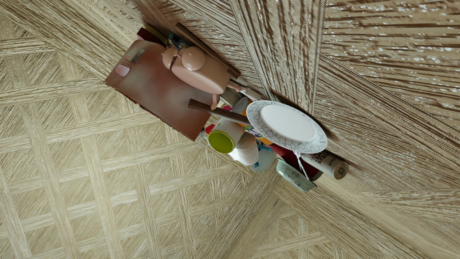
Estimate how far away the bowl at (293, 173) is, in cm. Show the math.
Edge pixels: (277, 159), (315, 186)
Actual size across the line of sight ~ 15.4 cm
Size in pixels = sqrt((315 - 277)**2 + (186 - 159)**2) = 47 px
Focal length ~ 330 px
Distance from the camera = focal length * actual size / size in pixels = 330 * 15.4 / 47 = 108.1 cm
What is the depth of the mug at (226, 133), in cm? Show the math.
Edge pixels: (234, 121), (215, 150)
Actual size across the line of sight ~ 9.9 cm
Size in pixels = sqrt((234 - 215)**2 + (150 - 121)**2) = 35 px
Distance from the camera = focal length * actual size / size in pixels = 330 * 9.9 / 35 = 93.3 cm
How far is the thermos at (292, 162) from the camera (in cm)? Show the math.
Edge pixels: (270, 144), (318, 178)
Actual size across the line of sight ~ 19.3 cm
Size in pixels = sqrt((318 - 270)**2 + (178 - 144)**2) = 59 px
Distance from the camera = focal length * actual size / size in pixels = 330 * 19.3 / 59 = 107.9 cm
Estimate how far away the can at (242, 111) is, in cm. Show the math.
Edge pixels: (243, 97), (267, 144)
Actual size across the line of sight ~ 15.0 cm
Size in pixels = sqrt((267 - 243)**2 + (144 - 97)**2) = 53 px
Distance from the camera = focal length * actual size / size in pixels = 330 * 15.0 / 53 = 93.4 cm
